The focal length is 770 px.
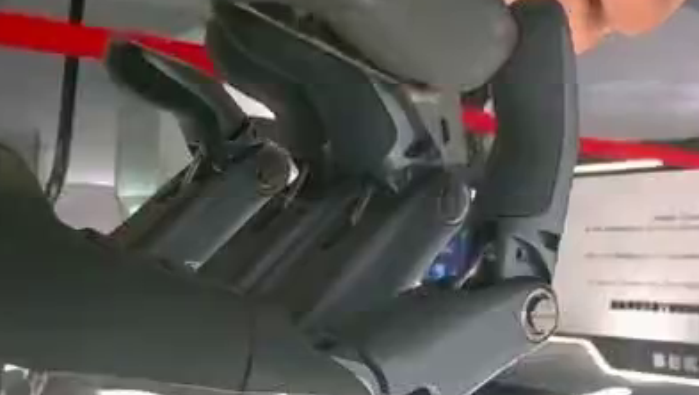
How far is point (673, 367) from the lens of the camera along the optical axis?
7.282 m

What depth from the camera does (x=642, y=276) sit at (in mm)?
7585

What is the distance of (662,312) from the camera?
739.7 cm

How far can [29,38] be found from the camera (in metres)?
1.132

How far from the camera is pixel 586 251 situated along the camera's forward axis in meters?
8.099
